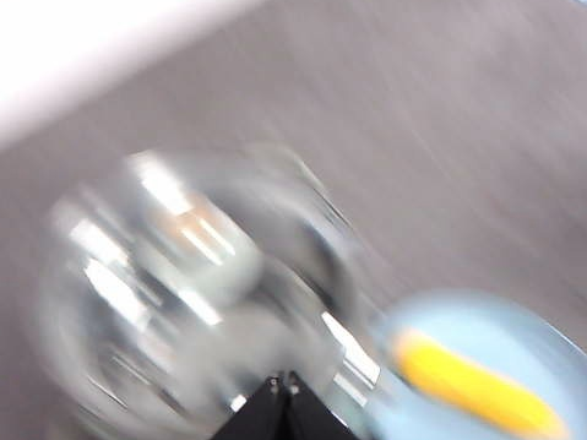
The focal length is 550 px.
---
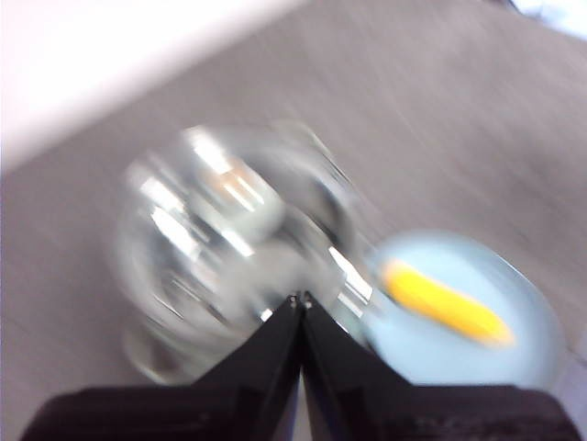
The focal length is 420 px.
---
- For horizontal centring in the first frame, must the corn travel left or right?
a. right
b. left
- b
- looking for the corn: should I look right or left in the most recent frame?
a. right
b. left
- a
